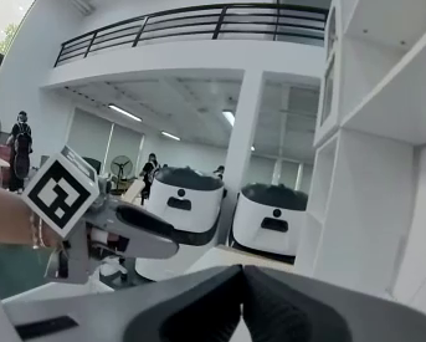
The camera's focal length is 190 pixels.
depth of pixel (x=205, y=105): 4.0 m
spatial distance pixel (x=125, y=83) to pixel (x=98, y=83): 0.7 m
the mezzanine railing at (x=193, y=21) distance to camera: 2.6 m
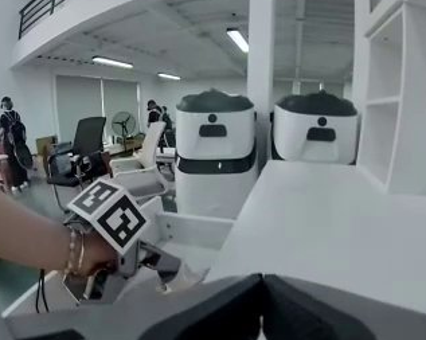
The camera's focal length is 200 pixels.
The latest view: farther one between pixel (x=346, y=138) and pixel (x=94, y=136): pixel (x=94, y=136)
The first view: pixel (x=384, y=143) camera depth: 0.4 m
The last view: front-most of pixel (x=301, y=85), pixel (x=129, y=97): pixel (x=301, y=85)
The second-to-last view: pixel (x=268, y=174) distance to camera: 5.1 m
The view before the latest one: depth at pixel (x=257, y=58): 2.0 m
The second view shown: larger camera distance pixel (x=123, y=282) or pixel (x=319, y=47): pixel (x=319, y=47)
